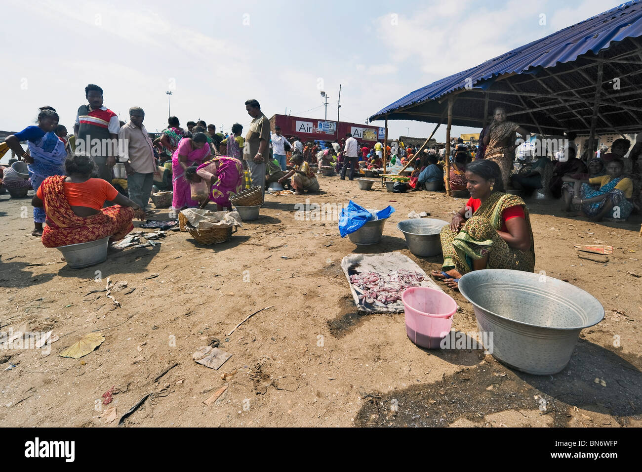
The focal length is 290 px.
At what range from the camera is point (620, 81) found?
22.2 feet

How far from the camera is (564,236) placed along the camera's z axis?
466 centimetres

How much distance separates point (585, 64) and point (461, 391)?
730 cm

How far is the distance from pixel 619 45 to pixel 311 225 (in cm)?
632

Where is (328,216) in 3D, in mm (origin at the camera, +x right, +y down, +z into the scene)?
(157, -421, 6238)

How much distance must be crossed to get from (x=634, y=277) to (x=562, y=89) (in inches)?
272

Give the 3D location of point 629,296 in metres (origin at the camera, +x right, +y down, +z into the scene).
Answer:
(3.09, 0.61, 2.86)

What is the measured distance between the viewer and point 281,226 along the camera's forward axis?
214 inches

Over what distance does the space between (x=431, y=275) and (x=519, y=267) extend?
913 mm

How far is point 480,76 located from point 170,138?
7095 millimetres

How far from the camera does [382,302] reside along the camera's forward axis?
2.73m

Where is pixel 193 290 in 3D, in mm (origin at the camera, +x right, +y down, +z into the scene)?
(-1351, 575, 3020)

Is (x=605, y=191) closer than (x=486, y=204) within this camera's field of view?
No

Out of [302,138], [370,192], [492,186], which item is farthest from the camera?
[302,138]

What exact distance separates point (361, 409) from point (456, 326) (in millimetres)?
1202

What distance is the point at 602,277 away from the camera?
329cm

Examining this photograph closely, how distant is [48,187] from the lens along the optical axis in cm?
331

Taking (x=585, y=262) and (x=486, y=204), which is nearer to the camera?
(x=486, y=204)

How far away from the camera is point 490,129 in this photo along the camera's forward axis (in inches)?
246

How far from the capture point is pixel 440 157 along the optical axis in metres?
14.3

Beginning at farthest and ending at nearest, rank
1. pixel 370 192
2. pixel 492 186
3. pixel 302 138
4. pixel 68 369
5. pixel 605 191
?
pixel 302 138, pixel 370 192, pixel 605 191, pixel 492 186, pixel 68 369

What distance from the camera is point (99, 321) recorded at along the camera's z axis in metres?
2.52
